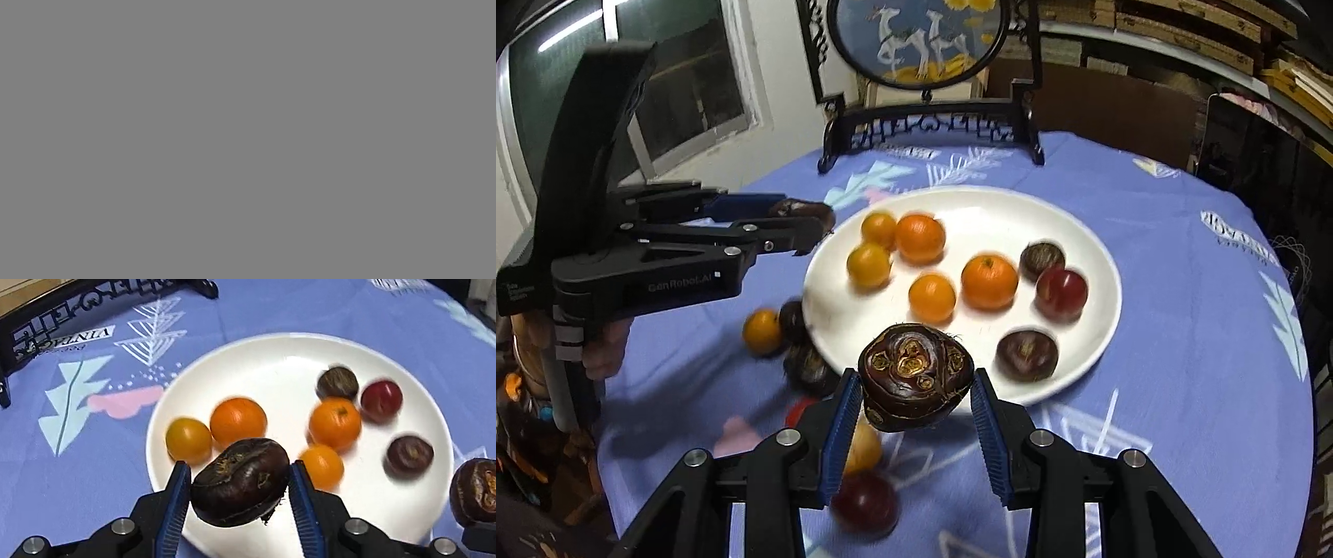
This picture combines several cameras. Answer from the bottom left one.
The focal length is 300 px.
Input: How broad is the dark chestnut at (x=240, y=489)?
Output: Approximately 4.3 cm.
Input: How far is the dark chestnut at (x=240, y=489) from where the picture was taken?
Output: Approximately 10.4 cm.
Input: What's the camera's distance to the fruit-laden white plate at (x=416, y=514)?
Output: Approximately 18.2 cm.
